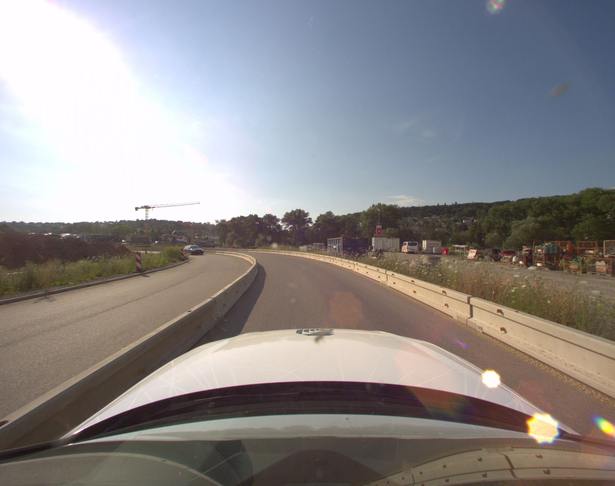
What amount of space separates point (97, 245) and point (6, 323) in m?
25.8

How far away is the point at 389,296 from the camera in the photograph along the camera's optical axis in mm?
6342

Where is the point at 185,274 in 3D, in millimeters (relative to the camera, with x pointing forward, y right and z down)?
(13210, -7232, 1848)

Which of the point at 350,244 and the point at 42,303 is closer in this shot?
the point at 42,303

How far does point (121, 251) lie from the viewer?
86.4 feet

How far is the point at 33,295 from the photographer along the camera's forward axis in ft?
25.2

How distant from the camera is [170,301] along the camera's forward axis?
21.6ft

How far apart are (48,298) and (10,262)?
14573mm

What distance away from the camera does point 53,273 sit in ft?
27.4

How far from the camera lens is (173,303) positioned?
246 inches

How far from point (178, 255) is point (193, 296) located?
72.6 ft

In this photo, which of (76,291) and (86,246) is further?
(86,246)

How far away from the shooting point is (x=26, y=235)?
64.0 feet

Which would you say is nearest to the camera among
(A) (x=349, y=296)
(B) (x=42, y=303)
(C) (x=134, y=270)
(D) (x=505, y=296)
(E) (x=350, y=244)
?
(D) (x=505, y=296)

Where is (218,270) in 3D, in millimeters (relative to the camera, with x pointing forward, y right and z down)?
(14628, -5921, 1795)

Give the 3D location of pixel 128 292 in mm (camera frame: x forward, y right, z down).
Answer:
(8256, -6574, 1794)

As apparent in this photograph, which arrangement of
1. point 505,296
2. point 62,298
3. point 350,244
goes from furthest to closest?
point 350,244 > point 62,298 > point 505,296

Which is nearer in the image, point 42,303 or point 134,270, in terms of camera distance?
point 42,303

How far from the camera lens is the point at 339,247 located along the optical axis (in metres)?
22.9

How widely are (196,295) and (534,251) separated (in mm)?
21931

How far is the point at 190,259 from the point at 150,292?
20.1 metres

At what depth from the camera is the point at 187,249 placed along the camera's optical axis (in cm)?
2367

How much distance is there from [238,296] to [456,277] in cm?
559
